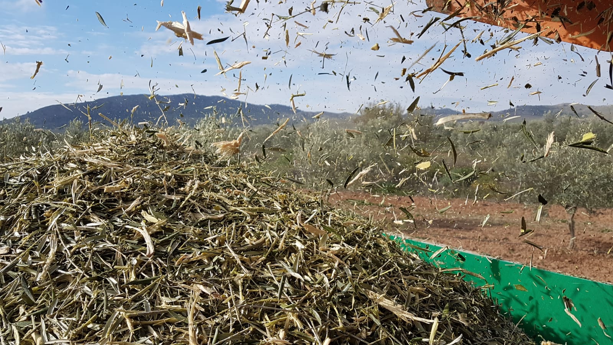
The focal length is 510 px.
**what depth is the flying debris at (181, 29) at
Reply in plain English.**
The depth at the flying debris at (181, 29) is 684 mm.

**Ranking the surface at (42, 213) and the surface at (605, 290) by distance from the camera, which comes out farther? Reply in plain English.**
Between the surface at (42, 213) and the surface at (605, 290), the object deeper in the scene is the surface at (605, 290).

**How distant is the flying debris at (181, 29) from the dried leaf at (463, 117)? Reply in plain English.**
The distance of the dried leaf at (463, 117) from the flying debris at (181, 29) is about 389 mm.

